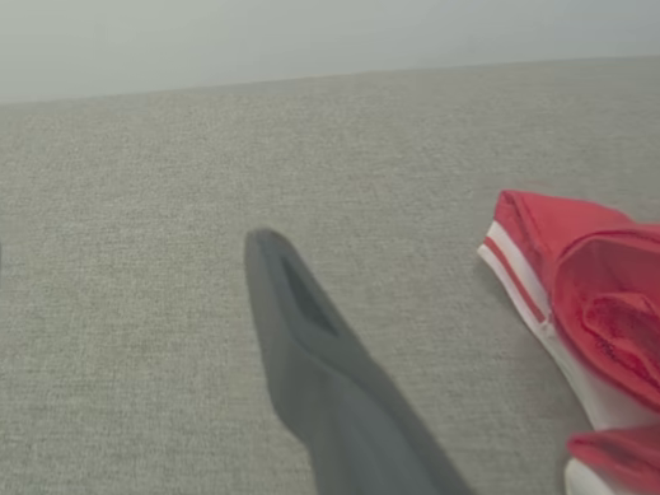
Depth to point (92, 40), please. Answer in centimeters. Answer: 59.6 cm from the camera.
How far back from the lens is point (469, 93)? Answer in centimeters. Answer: About 43.3 cm from the camera.
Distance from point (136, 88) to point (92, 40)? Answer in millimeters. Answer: I get 69 mm.
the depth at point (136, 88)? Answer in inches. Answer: It's roughly 25.0 in from the lens.
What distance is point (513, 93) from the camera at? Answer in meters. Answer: About 0.432 m from the camera.
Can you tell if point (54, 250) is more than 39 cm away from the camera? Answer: No
